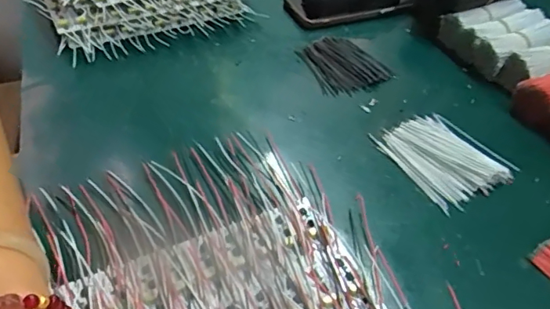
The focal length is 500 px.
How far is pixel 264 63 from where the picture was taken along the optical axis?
20.03 inches

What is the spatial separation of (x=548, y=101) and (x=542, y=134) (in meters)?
0.026

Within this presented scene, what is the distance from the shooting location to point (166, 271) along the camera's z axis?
0.301 m

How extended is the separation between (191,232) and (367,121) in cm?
18.2

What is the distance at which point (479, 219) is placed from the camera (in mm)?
339

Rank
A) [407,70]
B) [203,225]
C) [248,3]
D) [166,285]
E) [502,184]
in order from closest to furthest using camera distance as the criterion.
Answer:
[166,285]
[203,225]
[502,184]
[407,70]
[248,3]

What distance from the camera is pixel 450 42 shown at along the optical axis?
0.500 metres

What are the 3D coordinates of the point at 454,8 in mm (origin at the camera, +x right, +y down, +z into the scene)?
(179, -146, 502)

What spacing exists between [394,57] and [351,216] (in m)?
0.228

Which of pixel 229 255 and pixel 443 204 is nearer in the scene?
pixel 229 255

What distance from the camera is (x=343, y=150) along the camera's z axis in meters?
0.396

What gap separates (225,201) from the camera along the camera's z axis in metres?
0.345

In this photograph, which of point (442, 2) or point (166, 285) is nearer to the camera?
point (166, 285)

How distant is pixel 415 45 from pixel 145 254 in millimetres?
350

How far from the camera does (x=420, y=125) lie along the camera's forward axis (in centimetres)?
40.6

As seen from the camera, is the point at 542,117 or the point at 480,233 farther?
the point at 542,117

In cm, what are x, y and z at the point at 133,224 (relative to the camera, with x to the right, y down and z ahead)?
(-9.2, 4.6, 32.7)

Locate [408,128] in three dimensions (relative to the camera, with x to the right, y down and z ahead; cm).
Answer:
(10.8, -2.1, 40.5)

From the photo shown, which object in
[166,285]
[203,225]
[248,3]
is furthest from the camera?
[248,3]

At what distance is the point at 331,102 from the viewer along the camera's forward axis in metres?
0.451

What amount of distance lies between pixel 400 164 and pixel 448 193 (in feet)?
0.138

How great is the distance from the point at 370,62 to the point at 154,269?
0.946 feet

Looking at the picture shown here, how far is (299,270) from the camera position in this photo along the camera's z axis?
304 mm
